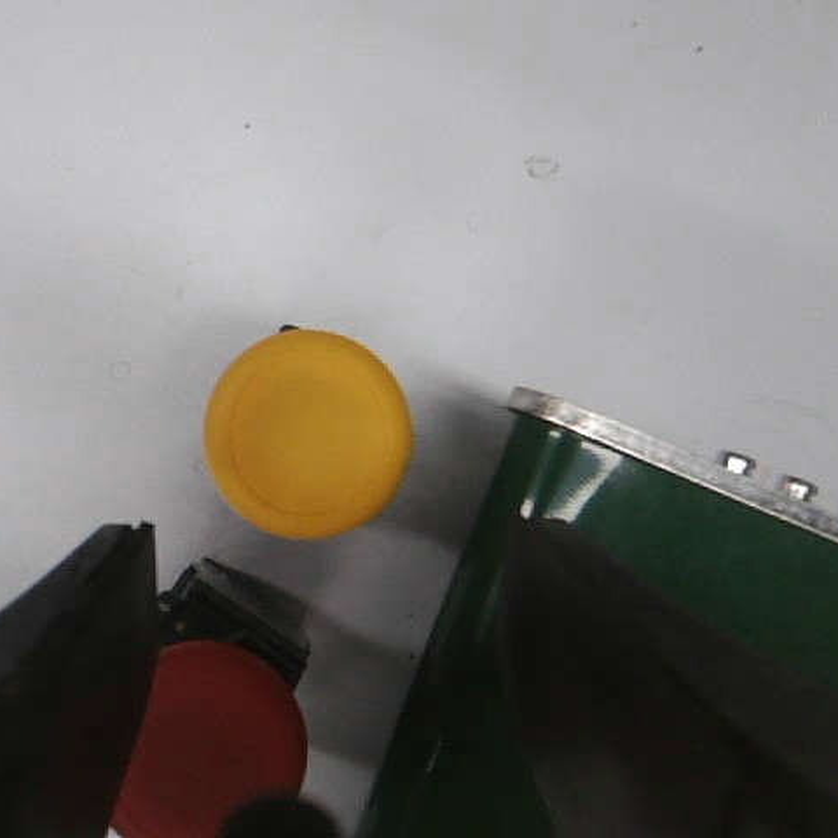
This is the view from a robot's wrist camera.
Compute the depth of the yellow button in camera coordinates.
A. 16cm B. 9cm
A.

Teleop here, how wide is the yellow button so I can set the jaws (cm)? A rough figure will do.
4cm

